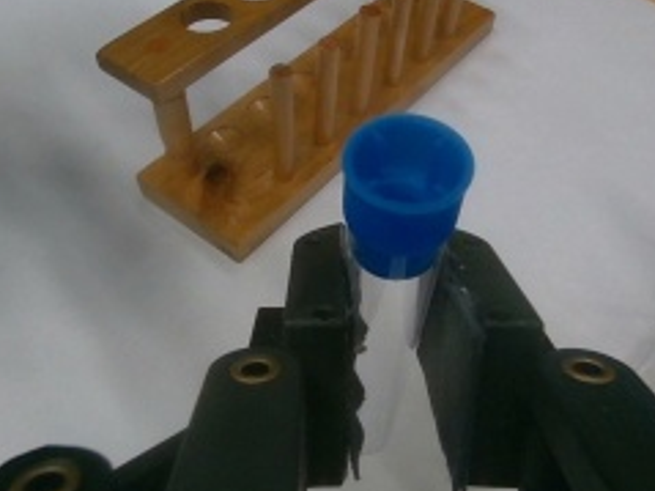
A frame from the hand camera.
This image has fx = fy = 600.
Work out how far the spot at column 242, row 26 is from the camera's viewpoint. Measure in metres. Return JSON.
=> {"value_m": 0.241}
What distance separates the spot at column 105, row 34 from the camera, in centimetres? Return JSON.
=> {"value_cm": 38.1}
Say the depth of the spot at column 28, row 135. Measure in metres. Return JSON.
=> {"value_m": 0.323}
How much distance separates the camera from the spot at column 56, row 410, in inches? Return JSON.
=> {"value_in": 9.0}
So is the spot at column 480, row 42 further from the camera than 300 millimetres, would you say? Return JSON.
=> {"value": true}
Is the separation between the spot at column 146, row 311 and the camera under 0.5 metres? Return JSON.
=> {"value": true}
